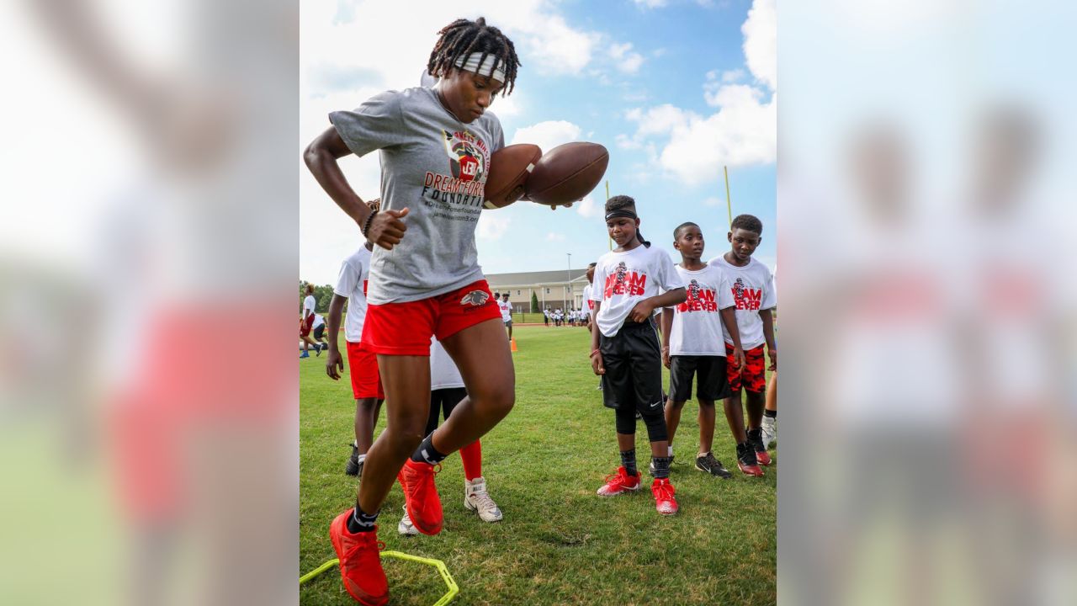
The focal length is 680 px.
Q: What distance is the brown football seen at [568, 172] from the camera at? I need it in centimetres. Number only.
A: 207.3
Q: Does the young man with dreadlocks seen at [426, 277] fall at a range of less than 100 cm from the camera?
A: No.
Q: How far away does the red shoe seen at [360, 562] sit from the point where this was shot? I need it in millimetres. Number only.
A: 1749
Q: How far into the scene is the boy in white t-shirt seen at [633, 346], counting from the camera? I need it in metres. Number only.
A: 2.752
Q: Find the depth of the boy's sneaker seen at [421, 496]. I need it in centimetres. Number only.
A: 194.8
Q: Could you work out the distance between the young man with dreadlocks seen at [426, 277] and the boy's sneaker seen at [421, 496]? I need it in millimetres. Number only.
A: 637
